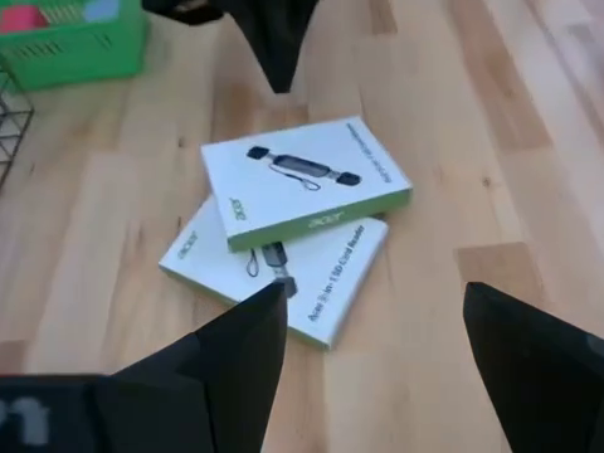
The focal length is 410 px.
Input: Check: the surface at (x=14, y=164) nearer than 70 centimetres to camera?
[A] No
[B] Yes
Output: B
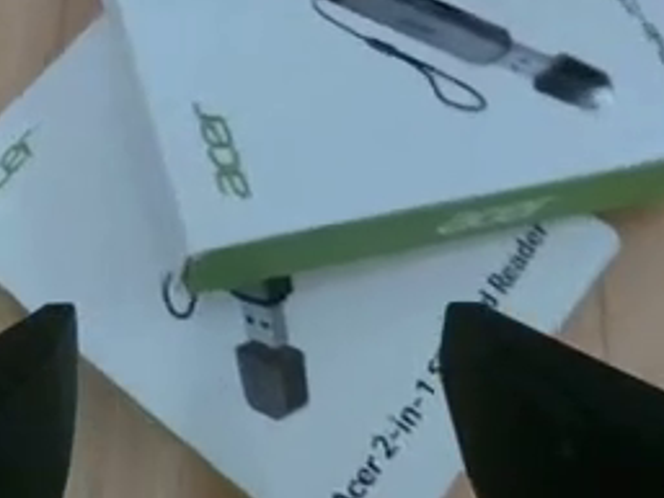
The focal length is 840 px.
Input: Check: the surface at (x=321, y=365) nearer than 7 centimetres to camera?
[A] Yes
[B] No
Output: B
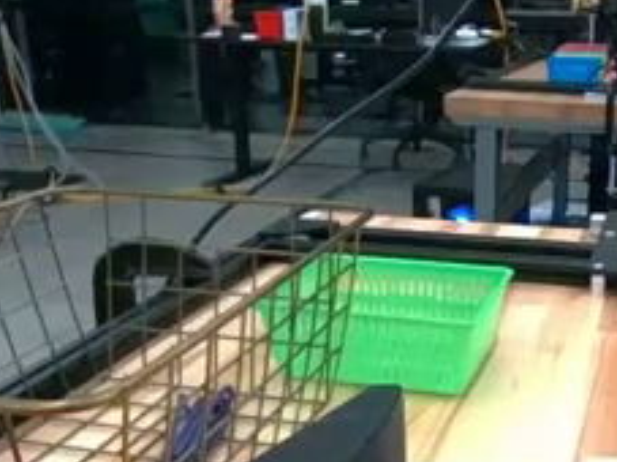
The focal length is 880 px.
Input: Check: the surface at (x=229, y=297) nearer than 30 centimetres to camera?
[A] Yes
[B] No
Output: B
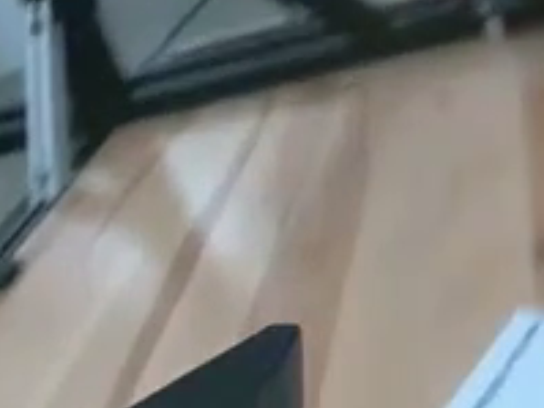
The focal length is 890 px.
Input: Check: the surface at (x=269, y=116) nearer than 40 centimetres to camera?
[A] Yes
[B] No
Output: B
